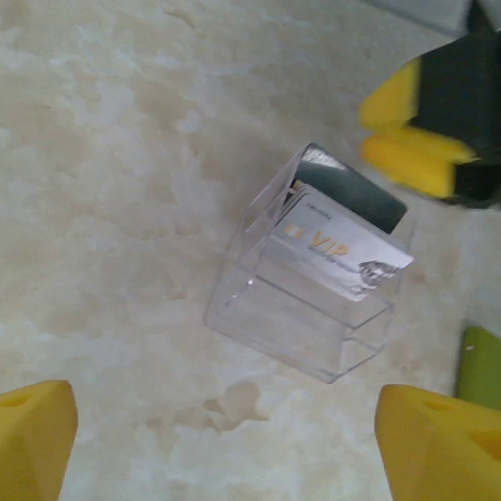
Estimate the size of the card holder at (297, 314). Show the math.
Actual size ≈ 13.2 cm
Edge pixels: (277, 359), (363, 177)
Size in pixels = √((363 - 277)² + (359 - 177)²) = 201 px
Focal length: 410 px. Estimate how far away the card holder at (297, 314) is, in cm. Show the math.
Distance = focal length · actual size / size in pixels = 410 · 13.2 / 201 = 26.9 cm
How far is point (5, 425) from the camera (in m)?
0.070
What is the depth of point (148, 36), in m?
0.322
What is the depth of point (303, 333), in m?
0.294
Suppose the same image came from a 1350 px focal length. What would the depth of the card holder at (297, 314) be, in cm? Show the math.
Distance = focal length · actual size / size in pixels = 1350 · 13.2 / 201 = 88.7 cm
